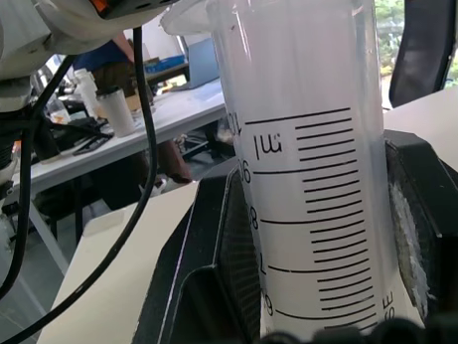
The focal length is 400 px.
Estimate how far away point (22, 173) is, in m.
0.259
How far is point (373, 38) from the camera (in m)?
0.081
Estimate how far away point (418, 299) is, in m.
0.073
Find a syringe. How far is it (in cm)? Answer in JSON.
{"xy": [291, 19], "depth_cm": 7.3}
